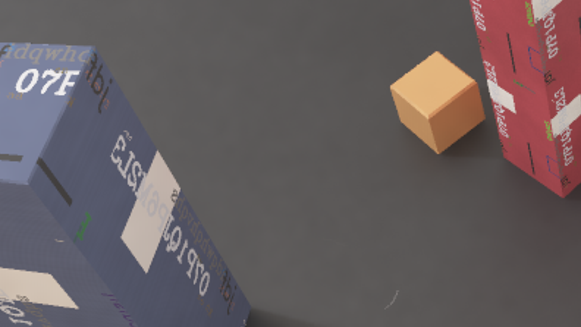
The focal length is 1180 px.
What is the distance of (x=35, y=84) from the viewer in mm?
446

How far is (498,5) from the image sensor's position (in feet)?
1.667

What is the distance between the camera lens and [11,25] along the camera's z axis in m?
0.790

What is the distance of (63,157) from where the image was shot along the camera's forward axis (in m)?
0.436

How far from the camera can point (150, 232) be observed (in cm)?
50.1

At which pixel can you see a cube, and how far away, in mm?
(437, 101), 609 mm

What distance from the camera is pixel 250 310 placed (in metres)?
0.603

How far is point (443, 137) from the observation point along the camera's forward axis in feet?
2.043
